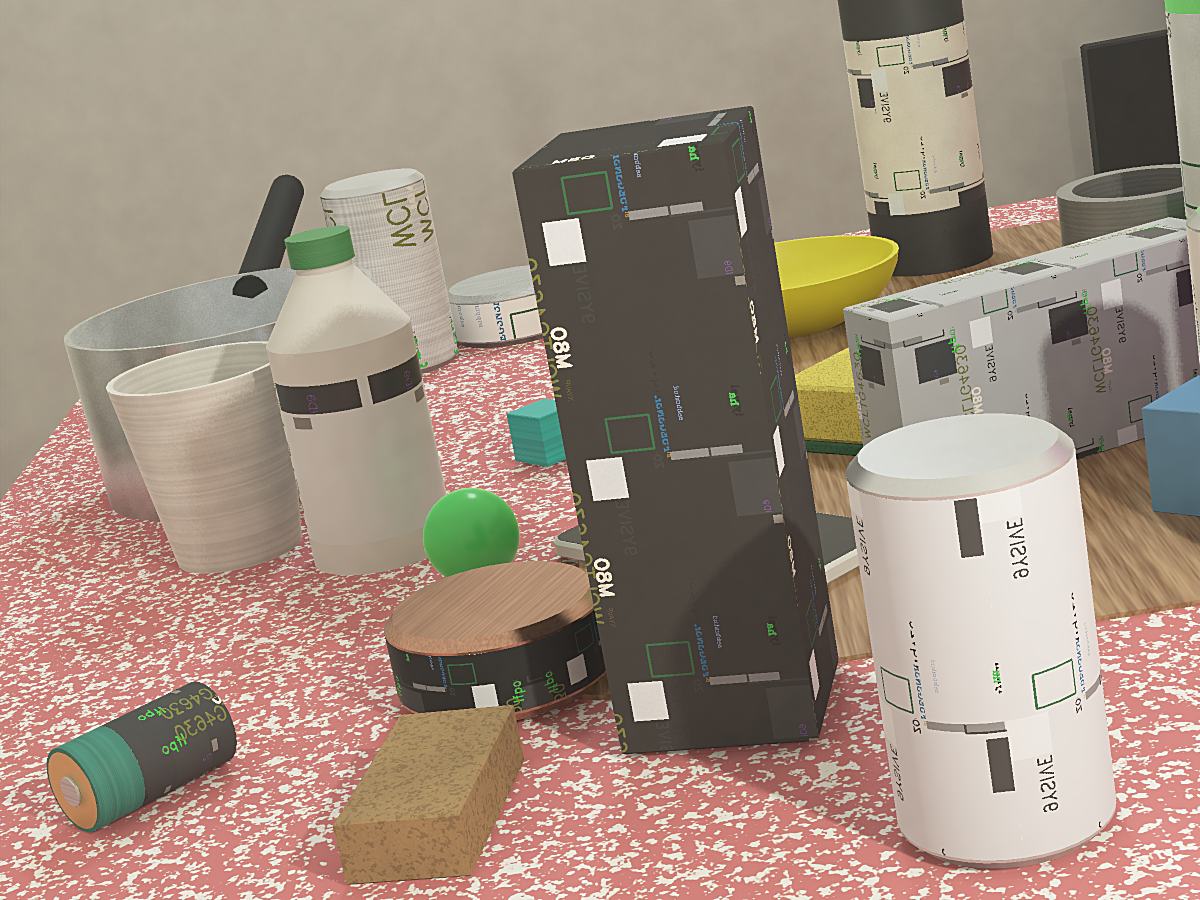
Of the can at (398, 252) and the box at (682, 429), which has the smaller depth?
Looks like the box.
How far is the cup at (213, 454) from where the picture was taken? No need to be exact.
I'd say 1002 millimetres.
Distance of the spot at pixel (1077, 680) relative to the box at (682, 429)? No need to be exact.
About 158 millimetres.
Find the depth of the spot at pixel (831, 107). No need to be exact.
About 3714 millimetres from the camera.
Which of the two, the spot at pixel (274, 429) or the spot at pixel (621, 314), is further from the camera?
The spot at pixel (274, 429) is more distant.
